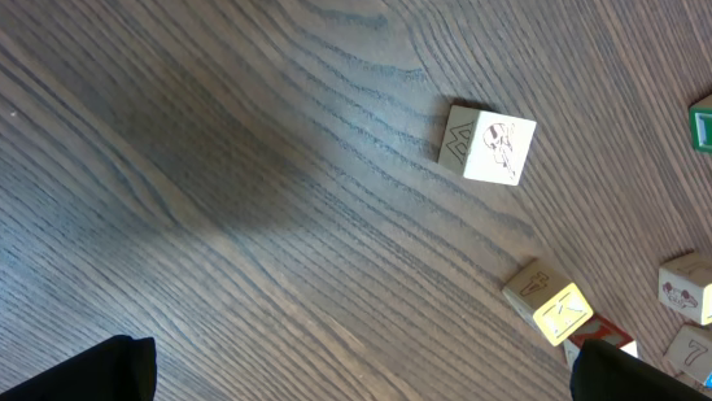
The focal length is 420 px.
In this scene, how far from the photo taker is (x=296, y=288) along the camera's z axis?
8.68 inches

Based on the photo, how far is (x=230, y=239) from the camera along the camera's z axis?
20.4 centimetres

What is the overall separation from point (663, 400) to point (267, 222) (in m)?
0.169

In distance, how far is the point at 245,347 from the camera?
0.223 metres

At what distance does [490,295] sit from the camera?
254mm

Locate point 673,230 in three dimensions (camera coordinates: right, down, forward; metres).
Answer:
(0.207, 0.020, 0.275)

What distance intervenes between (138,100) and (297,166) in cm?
7.4

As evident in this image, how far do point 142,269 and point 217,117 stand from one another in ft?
0.267

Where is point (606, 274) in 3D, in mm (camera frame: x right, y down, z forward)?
(161, 48, 272)

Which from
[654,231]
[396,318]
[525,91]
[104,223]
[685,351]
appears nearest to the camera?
[104,223]

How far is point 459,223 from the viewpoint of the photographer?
23.3 centimetres

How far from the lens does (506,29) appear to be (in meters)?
0.207

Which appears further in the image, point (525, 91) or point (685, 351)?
point (685, 351)

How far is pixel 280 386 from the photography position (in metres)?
0.236

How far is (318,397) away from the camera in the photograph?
24.5 cm

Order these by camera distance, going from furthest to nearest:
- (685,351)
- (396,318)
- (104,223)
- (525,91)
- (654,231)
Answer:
(685,351) > (654,231) > (396,318) > (525,91) > (104,223)

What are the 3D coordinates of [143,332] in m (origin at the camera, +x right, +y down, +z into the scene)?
(-0.107, 0.067, 0.207)

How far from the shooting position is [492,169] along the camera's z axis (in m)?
0.192

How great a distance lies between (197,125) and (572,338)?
0.259m

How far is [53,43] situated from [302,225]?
12.8 cm

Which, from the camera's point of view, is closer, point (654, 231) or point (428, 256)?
point (428, 256)

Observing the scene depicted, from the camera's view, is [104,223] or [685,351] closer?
[104,223]

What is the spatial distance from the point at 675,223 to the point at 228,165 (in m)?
0.278
